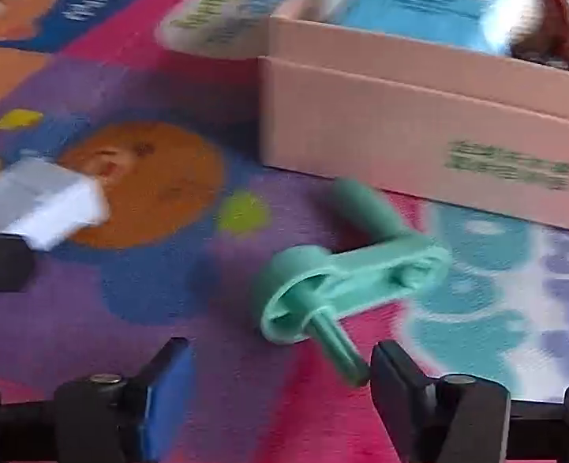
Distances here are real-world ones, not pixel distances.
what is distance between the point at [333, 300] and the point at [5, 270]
About 10.2 centimeters.
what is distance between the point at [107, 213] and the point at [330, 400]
About 11.6 centimeters.
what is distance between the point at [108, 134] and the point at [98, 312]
About 10.6 centimeters.
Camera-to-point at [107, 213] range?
About 22.6 centimeters.
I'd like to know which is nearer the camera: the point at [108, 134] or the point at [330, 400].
The point at [330, 400].
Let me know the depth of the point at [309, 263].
About 16.9 centimeters.
